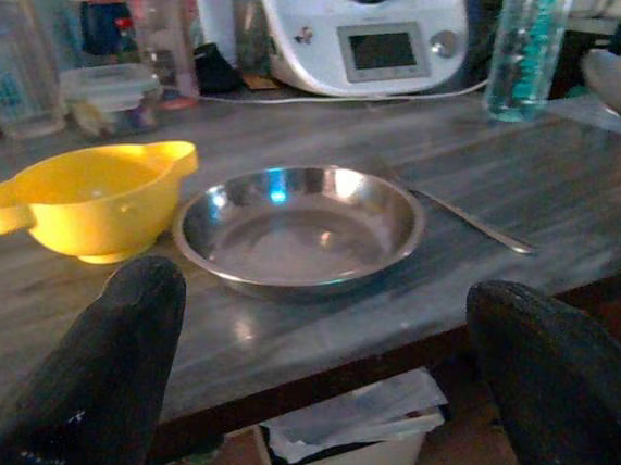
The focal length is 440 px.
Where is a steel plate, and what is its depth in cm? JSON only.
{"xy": [300, 227], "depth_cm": 32.1}
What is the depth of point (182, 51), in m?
0.638
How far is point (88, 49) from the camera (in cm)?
67.1
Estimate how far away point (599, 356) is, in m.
0.067
